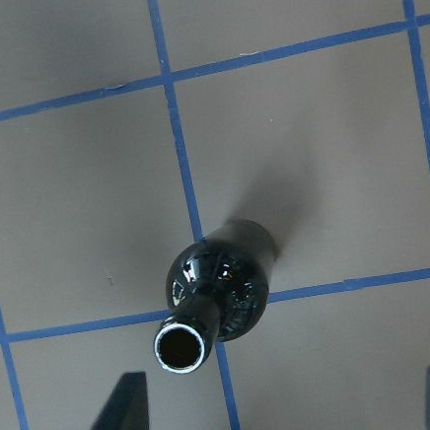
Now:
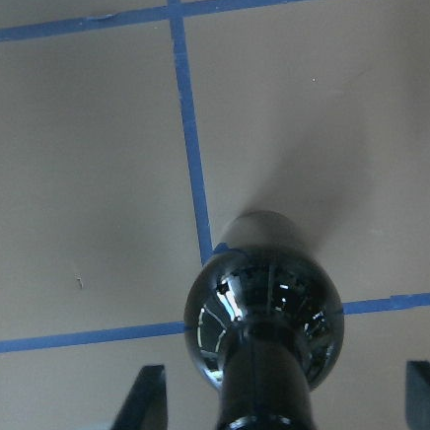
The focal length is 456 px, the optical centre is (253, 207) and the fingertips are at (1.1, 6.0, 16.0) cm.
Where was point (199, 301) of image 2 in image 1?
[174, 276]
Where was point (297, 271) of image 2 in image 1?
[237, 256]
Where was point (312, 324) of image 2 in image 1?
[241, 289]
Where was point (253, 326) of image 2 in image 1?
[200, 286]
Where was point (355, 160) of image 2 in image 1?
[307, 177]
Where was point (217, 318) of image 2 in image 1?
[181, 285]
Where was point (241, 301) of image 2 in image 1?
[197, 274]
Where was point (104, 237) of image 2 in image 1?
[126, 246]
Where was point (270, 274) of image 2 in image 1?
[219, 257]
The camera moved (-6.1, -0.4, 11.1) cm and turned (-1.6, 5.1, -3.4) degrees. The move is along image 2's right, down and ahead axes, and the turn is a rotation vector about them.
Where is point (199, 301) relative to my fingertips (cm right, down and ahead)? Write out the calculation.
In image 1: (174, 276)
Lens distortion: small
Corrected for the turn = (174, 276) rotated by (1.6, -5.1, 3.4) degrees = (128, 258)
Shift in x = 128 - 199 = -71 px
Pixels from centre = 128 - 253 = -125 px
Depth = (focal length * move right - pixels from centre * move ahead) / shift = (456 * (-6.1) - (-125) * 11.1) / (-71) = (-2781.6 - (-1387.5)) / (-71) = -1394.1 / (-71) = 19.6 cm
Right of the camera = (x - centre x) * depth / focal length = (199 - 253) * 19.6 / 456 = -2.3 cm
Down from the camera = (y - centre y) * depth / focal length = (301 - 207) * 19.6 / 456 = 4.0 cm
Offset = (right, down, depth) - fingertips = (-2.3, 4.0, 19.6) - (1.1, 6.0, 16.0) = (-3.4, -2.0, 3.6) cm
Would the fingertips close on that exact spot? no
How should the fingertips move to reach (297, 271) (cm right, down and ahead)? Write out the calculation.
In image 1: (237, 256)
Lens distortion: small
Corrected for the turn = (237, 256) rotated by (1.6, -5.1, 3.4) degrees = (194, 241)
Shift in x = 194 - 297 = -103 px
Pixels from centre = 194 - 253 = -59 px
Depth = (focal length * move right - pixels from centre * move ahead) / shift = (456 * (-6.1) - (-59) * 11.1) / (-103) = (-2781.6 - (-654.9)) / (-103) = -2126.7 / (-103) = 20.6 cm
Right of the camera = (x - centre x) * depth / focal length = (297 - 253) * 20.6 / 456 = 2.0 cm
Down from the camera = (y - centre y) * depth / focal length = (271 - 207) * 20.6 / 456 = 2.9 cm
Offset = (right, down, depth) - fingertips = (2.0, 2.9, 20.6) - (1.1, 6.0, 16.0) = (0.9, -3.1, 4.6) cm
Would the fingertips close on that exact spot? no
